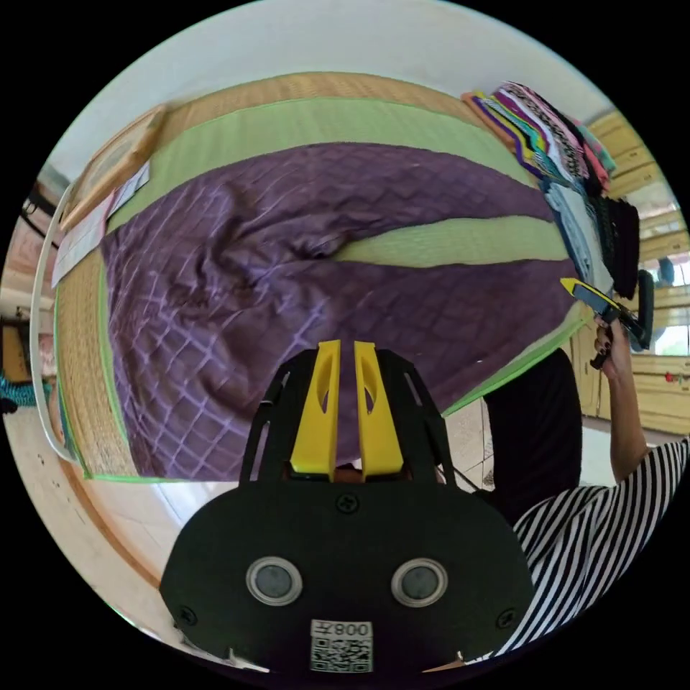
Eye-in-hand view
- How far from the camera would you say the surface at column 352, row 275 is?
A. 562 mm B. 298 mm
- B
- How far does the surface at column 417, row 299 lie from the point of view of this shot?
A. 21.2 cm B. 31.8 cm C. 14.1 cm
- B
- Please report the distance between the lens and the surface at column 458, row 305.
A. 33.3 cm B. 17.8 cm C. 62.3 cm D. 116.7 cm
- A
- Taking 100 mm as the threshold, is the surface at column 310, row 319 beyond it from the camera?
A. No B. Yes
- B
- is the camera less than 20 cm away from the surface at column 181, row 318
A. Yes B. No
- B
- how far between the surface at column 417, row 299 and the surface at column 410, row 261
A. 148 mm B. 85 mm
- B
